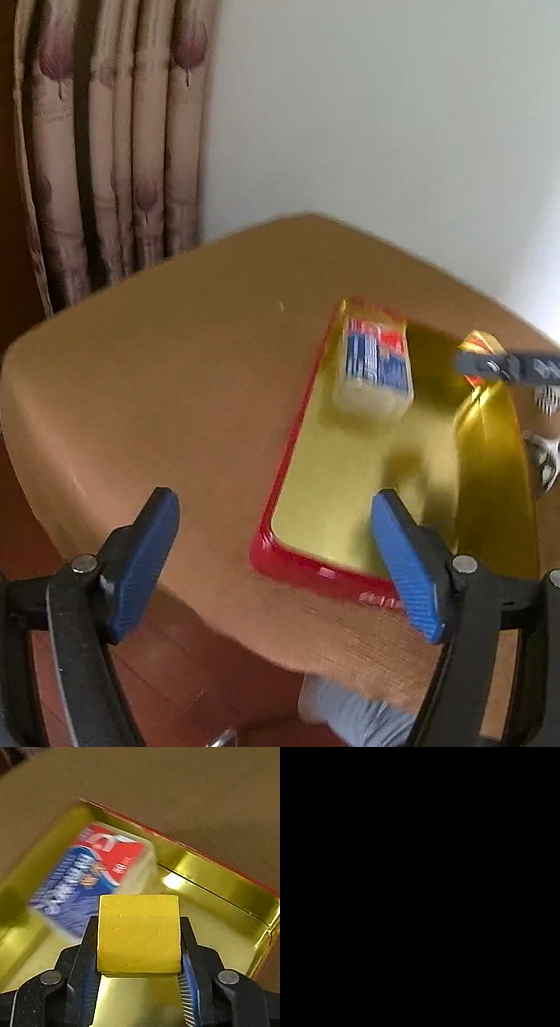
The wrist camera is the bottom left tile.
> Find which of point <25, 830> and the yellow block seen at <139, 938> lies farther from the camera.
point <25, 830>
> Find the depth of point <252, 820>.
256mm
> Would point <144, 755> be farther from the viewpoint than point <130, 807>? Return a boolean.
true
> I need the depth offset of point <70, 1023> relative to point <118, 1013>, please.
-121mm
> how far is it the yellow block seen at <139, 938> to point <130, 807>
227mm
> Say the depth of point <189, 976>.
88mm
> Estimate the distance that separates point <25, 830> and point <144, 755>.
191mm
